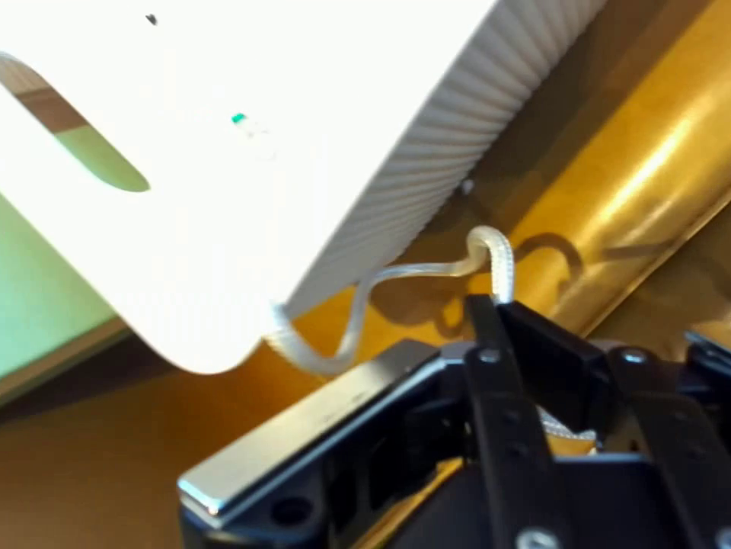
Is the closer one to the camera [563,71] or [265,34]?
[563,71]

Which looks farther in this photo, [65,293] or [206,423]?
[206,423]

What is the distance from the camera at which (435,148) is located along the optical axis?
7.43 inches

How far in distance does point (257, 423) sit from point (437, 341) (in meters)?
0.106

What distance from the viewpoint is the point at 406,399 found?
0.114m

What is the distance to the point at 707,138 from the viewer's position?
0.241 m

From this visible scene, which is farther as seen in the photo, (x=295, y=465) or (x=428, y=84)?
(x=428, y=84)

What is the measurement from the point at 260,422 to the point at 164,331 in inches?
4.51

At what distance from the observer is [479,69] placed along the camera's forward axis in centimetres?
16.1

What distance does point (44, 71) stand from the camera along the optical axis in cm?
26.2

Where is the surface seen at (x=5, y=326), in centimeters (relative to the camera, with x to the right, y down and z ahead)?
(-13.7, 2.0, 22.5)

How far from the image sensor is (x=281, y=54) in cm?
32.7

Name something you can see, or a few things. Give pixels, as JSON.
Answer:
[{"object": "thin white cord", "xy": [501, 262]}]

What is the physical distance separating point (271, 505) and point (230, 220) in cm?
17.4

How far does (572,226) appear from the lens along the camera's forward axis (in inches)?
10.77

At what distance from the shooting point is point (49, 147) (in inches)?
8.33

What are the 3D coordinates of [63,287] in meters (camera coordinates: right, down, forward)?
(-0.125, 0.006, 0.242)

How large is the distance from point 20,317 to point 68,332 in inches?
0.69
